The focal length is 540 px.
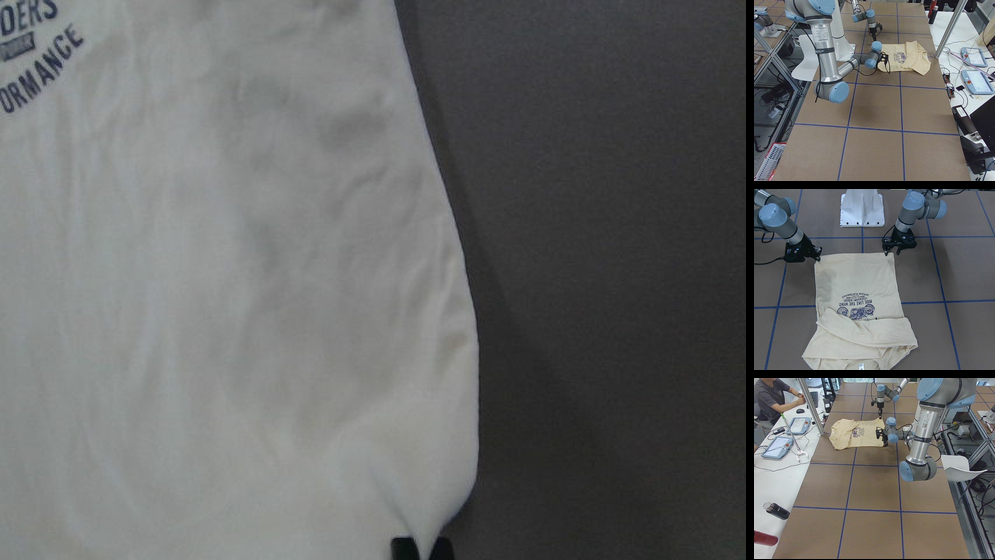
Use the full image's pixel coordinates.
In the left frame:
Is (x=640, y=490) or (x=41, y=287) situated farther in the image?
(x=41, y=287)

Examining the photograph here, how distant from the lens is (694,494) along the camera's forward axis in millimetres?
170

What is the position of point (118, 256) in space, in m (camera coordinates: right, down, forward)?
(-0.103, -0.009, 0.217)

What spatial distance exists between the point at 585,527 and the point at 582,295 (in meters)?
0.08

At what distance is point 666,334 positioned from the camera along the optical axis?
169mm

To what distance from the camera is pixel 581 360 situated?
0.576ft

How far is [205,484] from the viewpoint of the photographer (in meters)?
0.21

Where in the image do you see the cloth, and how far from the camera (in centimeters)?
[232,291], 20.4 centimeters

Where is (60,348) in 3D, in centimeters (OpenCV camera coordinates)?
(-13.1, 2.9, 22.6)

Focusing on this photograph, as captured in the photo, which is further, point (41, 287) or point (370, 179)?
point (41, 287)

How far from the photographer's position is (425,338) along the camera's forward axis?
18.6 cm

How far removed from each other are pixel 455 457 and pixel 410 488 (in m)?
0.02

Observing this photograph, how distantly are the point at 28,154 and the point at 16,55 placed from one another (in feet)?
0.14

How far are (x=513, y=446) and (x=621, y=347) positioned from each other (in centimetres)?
4.9

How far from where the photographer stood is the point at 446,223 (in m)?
0.18

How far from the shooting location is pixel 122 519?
0.736 ft

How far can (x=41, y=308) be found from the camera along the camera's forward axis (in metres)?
0.23
